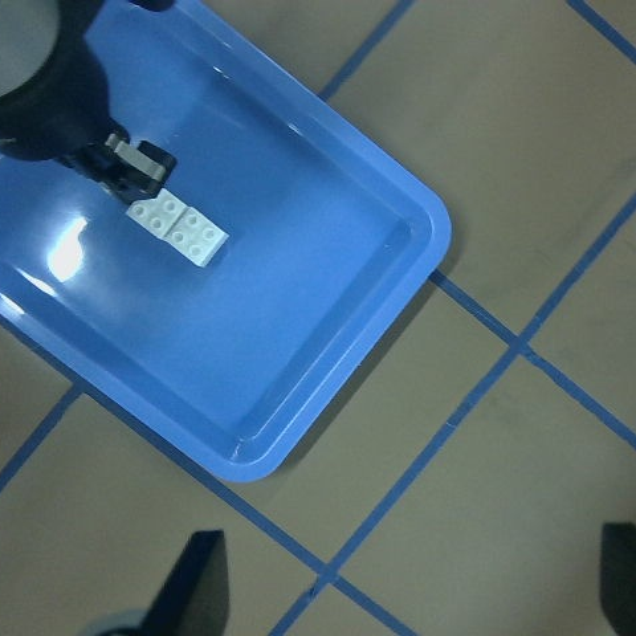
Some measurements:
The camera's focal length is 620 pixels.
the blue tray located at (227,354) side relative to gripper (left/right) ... Left.
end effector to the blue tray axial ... 32.5 cm.
